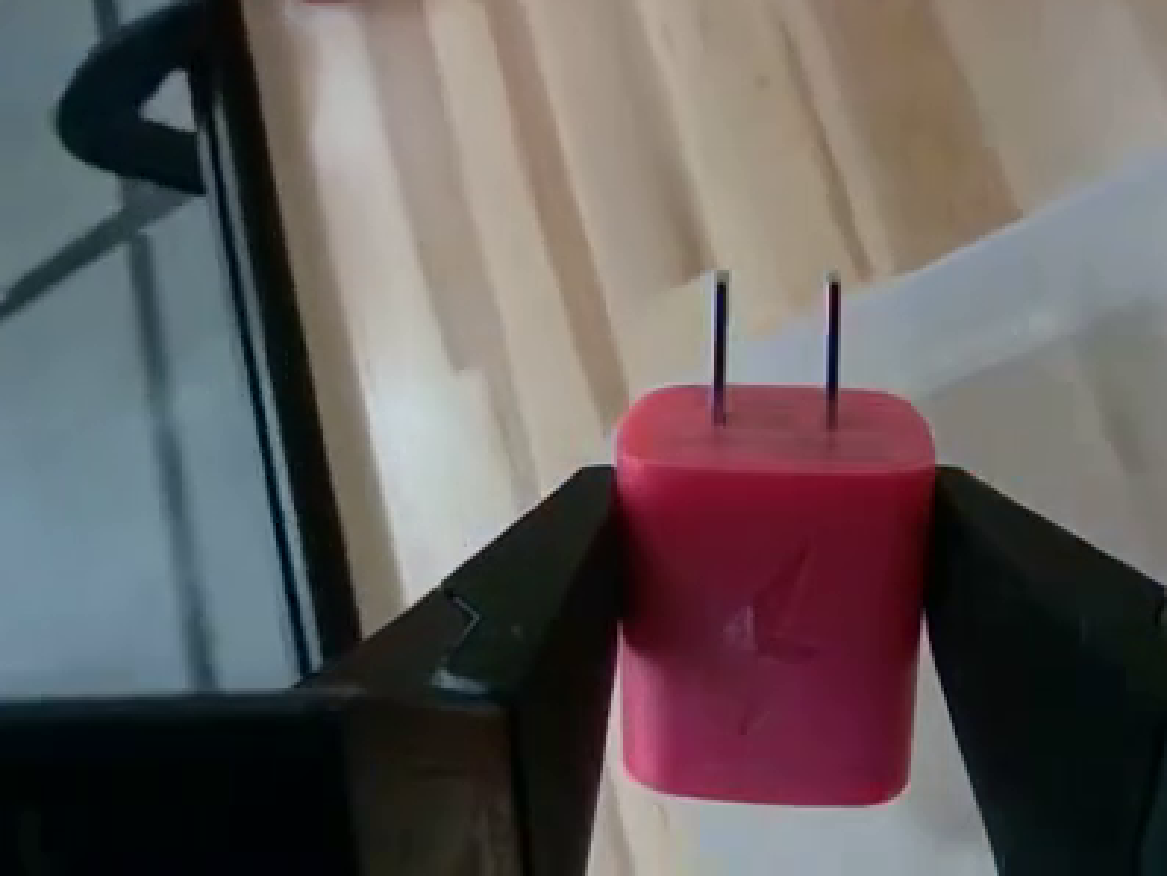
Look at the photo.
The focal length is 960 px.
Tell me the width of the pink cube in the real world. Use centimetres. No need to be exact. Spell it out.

Three centimetres

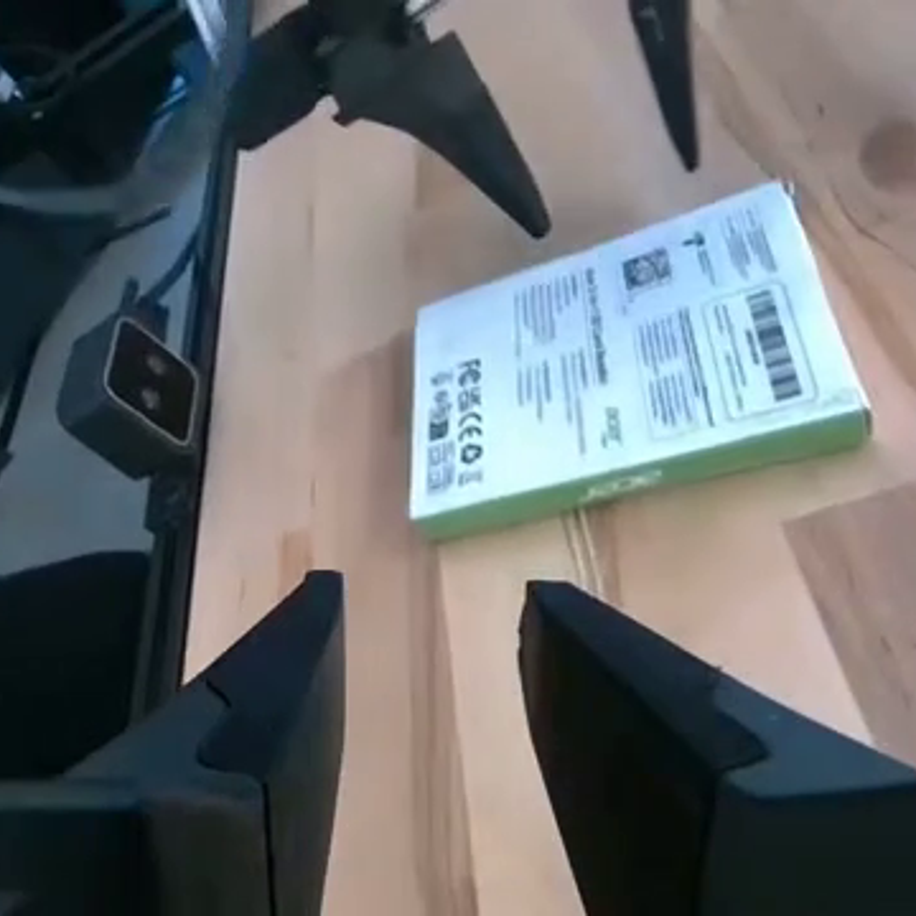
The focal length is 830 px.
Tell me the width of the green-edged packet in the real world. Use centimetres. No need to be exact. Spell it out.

Twelve centimetres

